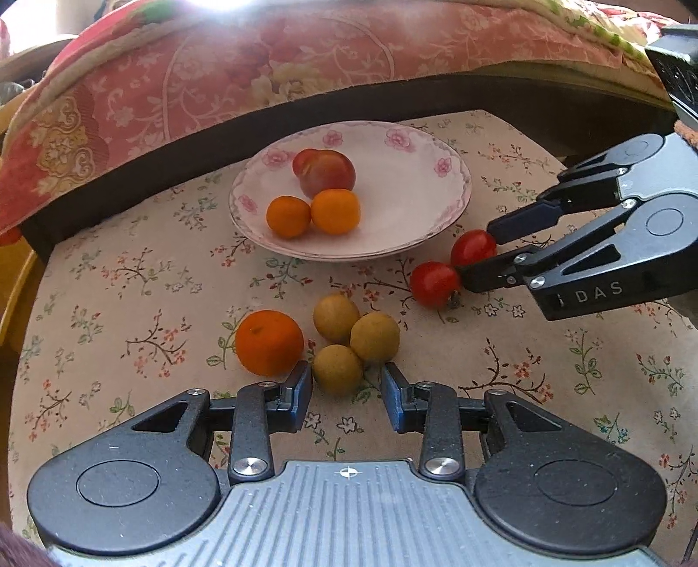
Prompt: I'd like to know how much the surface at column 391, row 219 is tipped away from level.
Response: around 3°

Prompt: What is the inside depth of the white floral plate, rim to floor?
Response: around 3 centimetres

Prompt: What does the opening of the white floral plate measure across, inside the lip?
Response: around 17 centimetres

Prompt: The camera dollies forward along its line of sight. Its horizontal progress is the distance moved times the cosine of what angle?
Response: around 52°

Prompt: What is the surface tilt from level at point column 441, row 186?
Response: around 41°

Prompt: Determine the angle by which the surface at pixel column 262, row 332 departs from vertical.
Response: around 79°

